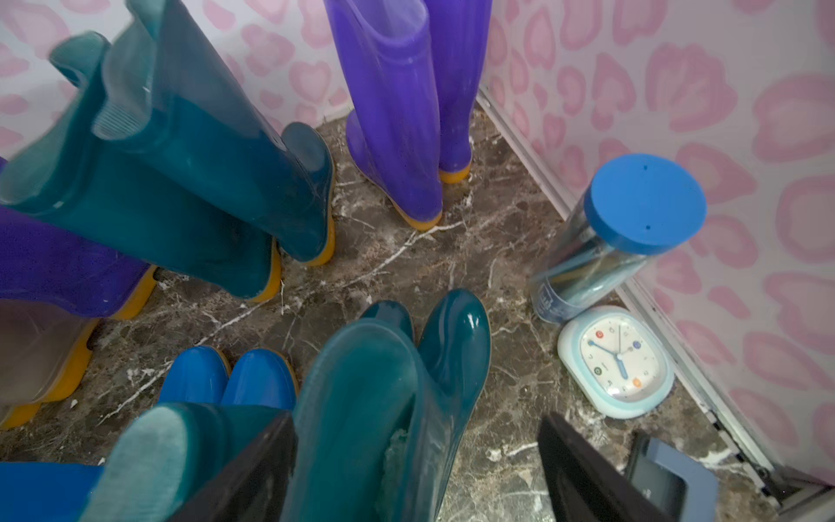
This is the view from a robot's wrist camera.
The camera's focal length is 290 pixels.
### How far above or below the gripper's pointing line does the purple boot @ x=381, y=29 sit in the in-hand camera? Roughly is fine. Answer in a sentence.
To line the gripper up with the purple boot @ x=381, y=29 in its own frame, it must move 5 inches up.

### For alignment with the purple boot @ x=381, y=29, is a rightward move of the end effector required?
no

### how far do I still have to push forward to be even with the purple boot @ x=381, y=29
Roughly is fine. Answer in a sentence.
Only counting the approach direction, the purple boot @ x=381, y=29 is forward of the fingertip plane by 7 inches.

